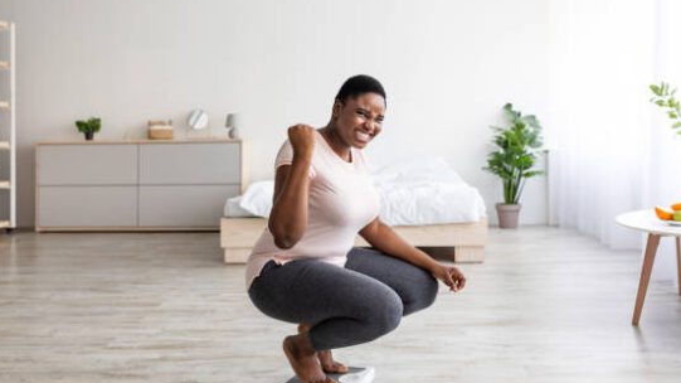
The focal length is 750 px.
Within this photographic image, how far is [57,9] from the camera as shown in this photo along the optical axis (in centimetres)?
677

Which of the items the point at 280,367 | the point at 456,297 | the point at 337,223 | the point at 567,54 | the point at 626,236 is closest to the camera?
the point at 337,223

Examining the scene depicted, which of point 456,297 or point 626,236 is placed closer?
point 456,297

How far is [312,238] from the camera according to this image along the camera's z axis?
2.05 meters

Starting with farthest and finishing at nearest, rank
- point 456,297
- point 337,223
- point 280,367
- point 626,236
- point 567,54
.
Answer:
point 567,54 → point 626,236 → point 456,297 → point 280,367 → point 337,223

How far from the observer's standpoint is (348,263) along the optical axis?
86.6 inches

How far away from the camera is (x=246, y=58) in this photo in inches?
265

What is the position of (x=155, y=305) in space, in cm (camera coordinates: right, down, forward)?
(-86, 53, 349)

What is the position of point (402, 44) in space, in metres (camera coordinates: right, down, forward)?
(0.54, -1.29, 6.66)

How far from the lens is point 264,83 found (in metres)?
6.73

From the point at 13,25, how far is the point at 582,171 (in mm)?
4754

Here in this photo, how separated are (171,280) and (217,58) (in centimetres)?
310

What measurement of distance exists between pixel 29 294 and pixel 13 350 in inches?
42.6

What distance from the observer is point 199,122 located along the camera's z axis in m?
6.61

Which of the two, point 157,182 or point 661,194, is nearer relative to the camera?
point 661,194

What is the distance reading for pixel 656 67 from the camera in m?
4.10

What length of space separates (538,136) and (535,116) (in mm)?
207

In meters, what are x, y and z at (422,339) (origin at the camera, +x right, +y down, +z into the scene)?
(0.31, 0.56, 2.85)

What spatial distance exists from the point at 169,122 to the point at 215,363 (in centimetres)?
443

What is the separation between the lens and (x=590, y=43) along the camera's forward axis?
551 cm

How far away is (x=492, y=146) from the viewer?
666cm

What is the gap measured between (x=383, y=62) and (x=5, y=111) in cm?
340

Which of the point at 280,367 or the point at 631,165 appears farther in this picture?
the point at 631,165
